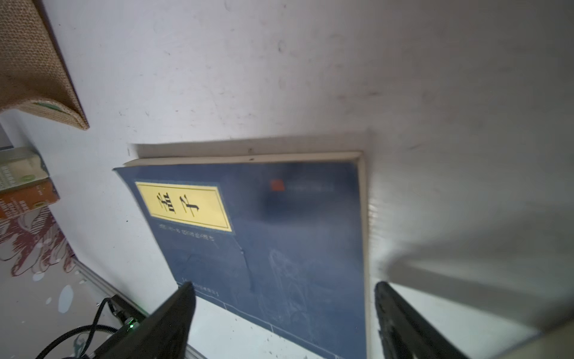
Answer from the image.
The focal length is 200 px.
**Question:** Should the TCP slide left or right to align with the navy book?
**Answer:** Left.

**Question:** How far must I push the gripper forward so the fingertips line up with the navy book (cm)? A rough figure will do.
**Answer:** About 3 cm.

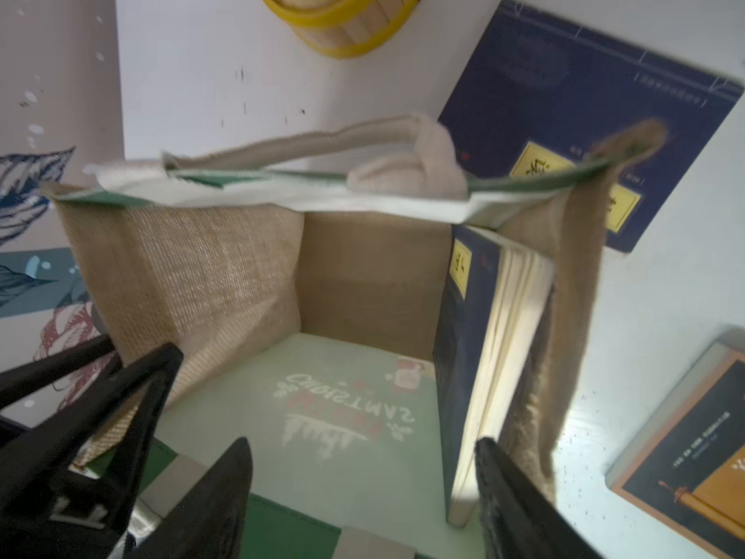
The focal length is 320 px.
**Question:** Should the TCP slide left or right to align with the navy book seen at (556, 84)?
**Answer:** Right.

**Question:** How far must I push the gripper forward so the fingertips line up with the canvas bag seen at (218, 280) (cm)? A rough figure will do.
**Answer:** About 14 cm.

